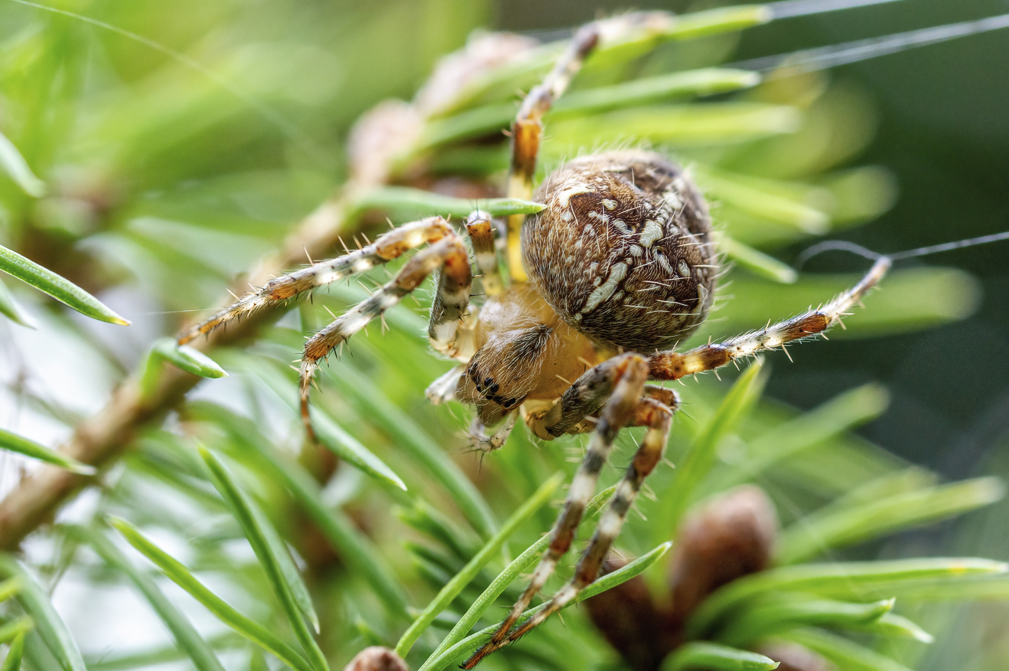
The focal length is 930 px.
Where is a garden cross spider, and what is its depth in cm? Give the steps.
Position in the image: (562, 311)
Opposite edges: (310, 432), (698, 195)
Apparent size = sqrt((698 - 310)**2 + (432 - 195)**2) = 455 px
Actual size ~ 1.9 cm
Depth = focal length * actual size / apparent size = 930 * 1.9 / 455 = 3.9 cm
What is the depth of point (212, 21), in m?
0.051
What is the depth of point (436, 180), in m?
0.041
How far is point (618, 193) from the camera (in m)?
0.038
